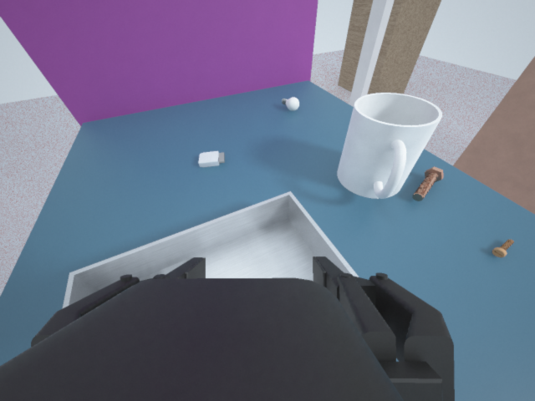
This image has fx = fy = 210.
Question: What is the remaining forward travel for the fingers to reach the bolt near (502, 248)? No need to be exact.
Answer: Something like 0.08 m.

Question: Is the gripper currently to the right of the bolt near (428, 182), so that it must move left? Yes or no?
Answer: no

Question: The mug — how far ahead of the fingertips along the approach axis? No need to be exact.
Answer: 0.09 m in the pointing direction.

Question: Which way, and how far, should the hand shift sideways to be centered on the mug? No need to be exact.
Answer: Close to 0.12 m to the right.

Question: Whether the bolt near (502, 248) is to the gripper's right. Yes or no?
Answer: yes

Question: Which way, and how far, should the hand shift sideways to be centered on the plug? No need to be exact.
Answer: Around 0.09 m to the left.

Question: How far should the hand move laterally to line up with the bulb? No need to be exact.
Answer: Something like 0.05 m to the right.

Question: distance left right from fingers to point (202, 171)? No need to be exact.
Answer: Should be 0.10 m to the left.

